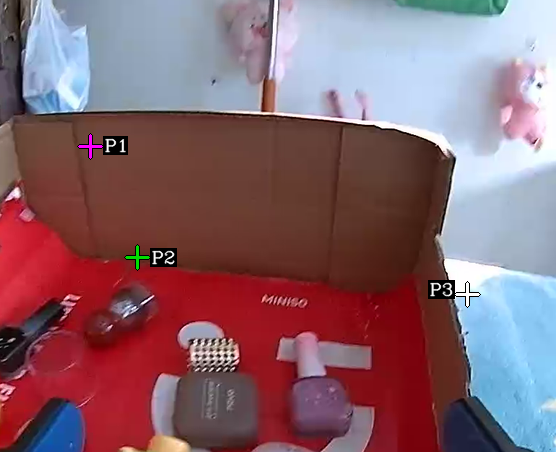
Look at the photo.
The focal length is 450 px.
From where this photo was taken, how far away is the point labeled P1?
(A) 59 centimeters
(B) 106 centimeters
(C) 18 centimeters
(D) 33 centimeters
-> (D) 33 centimeters
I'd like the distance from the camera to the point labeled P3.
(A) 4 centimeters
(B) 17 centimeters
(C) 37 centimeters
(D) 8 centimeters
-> (C) 37 centimeters
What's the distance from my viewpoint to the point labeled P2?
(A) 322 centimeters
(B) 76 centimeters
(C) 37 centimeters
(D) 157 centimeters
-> (C) 37 centimeters
